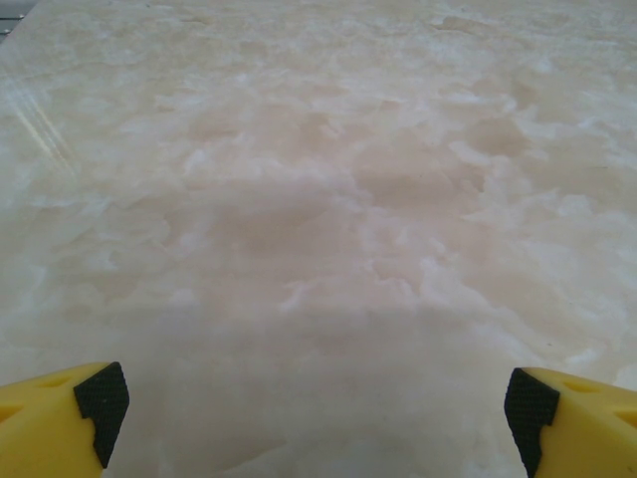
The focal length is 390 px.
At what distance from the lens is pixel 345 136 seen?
0.768 feet

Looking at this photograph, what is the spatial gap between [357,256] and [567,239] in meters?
0.104

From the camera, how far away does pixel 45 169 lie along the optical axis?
0.218 m

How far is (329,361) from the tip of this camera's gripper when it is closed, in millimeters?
61

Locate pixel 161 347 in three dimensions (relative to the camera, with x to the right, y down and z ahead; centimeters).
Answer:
(-6.0, 4.2, 15.6)

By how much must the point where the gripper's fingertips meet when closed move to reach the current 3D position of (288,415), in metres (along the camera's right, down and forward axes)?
(-0.009, 0.028, 0.047)

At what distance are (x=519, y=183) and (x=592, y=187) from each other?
0.130 feet

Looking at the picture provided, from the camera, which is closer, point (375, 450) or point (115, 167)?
point (375, 450)

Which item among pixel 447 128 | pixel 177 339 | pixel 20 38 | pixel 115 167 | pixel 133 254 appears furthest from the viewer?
pixel 20 38

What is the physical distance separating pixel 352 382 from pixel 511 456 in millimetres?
59

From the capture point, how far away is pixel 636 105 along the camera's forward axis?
0.255m

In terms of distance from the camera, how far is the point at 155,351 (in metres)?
0.155

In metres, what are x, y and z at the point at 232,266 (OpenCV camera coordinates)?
(-0.036, 0.011, 0.179)

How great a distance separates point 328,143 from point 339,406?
0.147 metres

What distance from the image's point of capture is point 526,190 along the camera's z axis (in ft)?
0.683

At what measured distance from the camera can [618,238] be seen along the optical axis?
189 mm

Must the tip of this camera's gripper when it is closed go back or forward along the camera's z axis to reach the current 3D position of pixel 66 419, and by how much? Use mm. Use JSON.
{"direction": "back", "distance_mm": 20}

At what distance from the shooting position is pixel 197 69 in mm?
280

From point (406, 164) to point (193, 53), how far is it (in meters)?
0.189

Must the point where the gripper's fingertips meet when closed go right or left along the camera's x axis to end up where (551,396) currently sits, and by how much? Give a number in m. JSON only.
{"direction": "right", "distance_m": 0.047}

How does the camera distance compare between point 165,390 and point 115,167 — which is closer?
point 165,390

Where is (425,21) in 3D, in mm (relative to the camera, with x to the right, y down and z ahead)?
(95, -185, 325)

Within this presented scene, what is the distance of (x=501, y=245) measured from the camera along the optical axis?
18.7cm

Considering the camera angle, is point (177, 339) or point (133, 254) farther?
point (133, 254)

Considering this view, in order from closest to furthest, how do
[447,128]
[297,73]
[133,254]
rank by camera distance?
[133,254] < [447,128] < [297,73]

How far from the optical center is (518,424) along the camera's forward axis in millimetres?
89

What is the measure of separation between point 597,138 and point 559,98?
4.3 cm
